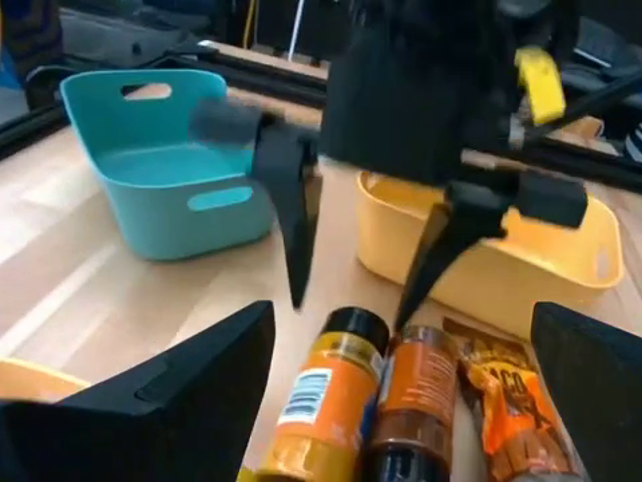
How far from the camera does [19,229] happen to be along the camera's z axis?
0.36 meters

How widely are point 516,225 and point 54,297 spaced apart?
1.334 feet

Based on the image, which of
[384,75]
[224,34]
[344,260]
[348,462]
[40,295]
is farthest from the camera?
[224,34]

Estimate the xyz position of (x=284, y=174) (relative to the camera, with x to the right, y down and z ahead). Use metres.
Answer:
(-0.016, -0.030, 0.200)

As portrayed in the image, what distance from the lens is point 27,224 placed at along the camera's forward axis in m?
0.36

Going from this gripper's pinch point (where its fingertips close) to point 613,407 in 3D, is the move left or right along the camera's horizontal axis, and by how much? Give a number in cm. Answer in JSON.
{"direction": "right", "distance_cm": 3.4}

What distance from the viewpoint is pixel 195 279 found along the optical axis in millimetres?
341

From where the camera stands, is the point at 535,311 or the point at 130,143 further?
the point at 130,143

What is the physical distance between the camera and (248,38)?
2.29 m

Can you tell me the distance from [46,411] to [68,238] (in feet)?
1.18

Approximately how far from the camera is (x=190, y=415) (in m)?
0.07

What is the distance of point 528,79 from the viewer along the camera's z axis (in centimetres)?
16.6

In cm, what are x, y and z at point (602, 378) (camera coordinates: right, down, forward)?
(5.2, 2.5, 7.5)

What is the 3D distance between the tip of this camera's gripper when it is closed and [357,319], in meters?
0.16

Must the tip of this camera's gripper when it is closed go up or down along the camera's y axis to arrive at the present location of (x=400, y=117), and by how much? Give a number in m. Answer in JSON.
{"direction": "up", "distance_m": 0.064}

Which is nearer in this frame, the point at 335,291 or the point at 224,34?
the point at 335,291

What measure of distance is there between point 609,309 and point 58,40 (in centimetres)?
318.4

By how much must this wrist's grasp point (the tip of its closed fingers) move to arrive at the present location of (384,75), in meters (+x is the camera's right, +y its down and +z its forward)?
(0.005, -0.078, 0.044)

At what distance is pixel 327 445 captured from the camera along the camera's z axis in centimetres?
20.4

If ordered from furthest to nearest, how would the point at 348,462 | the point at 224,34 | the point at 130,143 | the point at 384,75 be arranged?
the point at 224,34 → the point at 130,143 → the point at 348,462 → the point at 384,75

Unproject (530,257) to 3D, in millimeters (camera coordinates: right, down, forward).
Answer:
(213, 17, 424)

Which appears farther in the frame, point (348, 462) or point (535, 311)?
point (348, 462)

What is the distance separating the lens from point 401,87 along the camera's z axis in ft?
0.50

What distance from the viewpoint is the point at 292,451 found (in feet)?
0.66

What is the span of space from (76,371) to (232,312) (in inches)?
3.95

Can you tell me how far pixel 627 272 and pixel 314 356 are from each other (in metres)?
0.37

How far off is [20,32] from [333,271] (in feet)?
9.11
